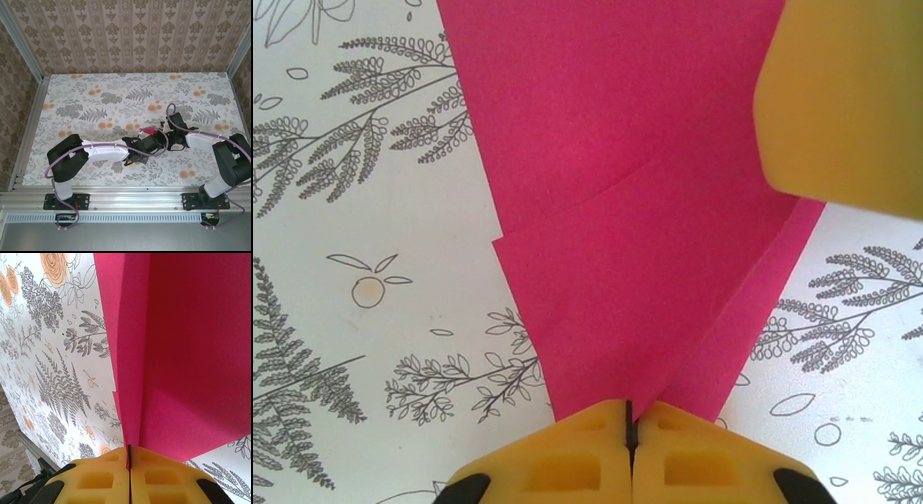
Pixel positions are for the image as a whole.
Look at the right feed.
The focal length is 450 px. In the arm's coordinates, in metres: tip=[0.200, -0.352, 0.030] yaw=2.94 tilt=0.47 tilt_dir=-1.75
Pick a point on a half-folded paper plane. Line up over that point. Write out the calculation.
Half-folded paper plane: at (631, 211)
Spot straight below the gripper: (632, 401)
Gap right in the picture ≈ 0.001 m
Gap up in the picture ≈ 0.046 m
Picture right, in the arm's axes = (cos(yaw), sin(yaw)) = (cos(2.94), sin(2.94)) = (-0.980, 0.200)
Picture up, in the arm's axes = (-sin(yaw), cos(yaw)) = (-0.200, -0.980)
Move = gap right * picture right + gap up * picture up = 0.001 * (-0.980, 0.200) + 0.046 * (-0.200, -0.980) = (-0.010, -0.045) m
Target = tip + move = (0.200, -0.352) + (-0.010, -0.045) = (0.190, -0.397) m
Length of the move = sqrt((-0.010)^2 + (-0.045)^2) = 0.046 m
Lined up already (within 0.02 m)? 0.046 >= 0.02, so no
